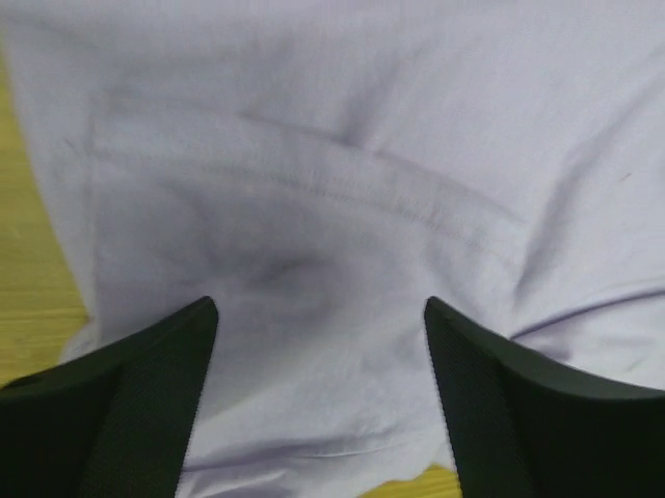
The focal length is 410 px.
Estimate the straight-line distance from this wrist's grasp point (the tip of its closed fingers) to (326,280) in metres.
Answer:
0.03

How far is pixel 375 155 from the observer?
16.2cm

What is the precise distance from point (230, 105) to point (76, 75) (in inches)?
1.87

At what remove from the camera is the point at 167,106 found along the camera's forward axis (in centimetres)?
13.6

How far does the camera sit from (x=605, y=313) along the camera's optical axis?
234 millimetres

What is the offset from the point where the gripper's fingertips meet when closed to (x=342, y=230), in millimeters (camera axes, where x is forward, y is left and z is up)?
(23, -9, 29)

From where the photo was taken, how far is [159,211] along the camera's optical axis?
5.89 inches

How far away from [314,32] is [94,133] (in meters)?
0.08

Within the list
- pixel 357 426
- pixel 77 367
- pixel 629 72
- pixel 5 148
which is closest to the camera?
pixel 77 367

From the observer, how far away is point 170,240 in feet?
0.51

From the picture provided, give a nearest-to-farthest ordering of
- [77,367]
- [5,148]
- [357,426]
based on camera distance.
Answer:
[77,367] → [5,148] → [357,426]

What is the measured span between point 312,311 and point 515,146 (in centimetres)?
11.6

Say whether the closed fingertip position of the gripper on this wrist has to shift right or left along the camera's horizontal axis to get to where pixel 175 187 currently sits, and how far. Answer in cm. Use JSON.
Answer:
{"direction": "left", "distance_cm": 5.2}

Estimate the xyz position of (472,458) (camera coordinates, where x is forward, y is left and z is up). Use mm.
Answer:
(96, -33, -49)

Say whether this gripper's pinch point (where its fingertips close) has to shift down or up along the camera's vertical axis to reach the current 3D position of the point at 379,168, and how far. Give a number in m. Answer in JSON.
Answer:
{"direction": "up", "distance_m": 0.053}

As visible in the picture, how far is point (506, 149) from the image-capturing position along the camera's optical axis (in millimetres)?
177

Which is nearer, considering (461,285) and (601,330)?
(461,285)

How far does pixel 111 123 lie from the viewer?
0.13 meters

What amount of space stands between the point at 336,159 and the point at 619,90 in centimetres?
13.3

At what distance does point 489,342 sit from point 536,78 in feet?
0.41

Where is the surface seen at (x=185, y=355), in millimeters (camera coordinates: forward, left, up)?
(115, 43, -29)

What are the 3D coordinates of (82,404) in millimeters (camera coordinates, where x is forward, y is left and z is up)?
(70, 44, -26)

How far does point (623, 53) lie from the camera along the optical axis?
0.564ft

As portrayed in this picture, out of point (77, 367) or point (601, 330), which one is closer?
point (77, 367)

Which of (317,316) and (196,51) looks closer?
(196,51)

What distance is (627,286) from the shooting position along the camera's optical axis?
232mm

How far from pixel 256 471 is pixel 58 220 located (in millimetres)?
158
